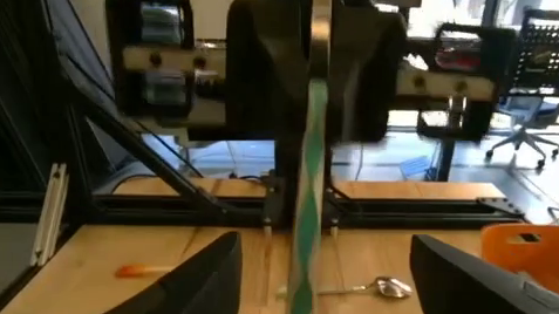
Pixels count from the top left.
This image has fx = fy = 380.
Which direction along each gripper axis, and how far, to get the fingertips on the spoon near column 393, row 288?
4.3 in to the right, 9.7 in down and 12.5 in forward.
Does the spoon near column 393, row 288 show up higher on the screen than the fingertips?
Nope.
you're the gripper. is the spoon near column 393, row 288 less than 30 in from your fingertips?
Yep.
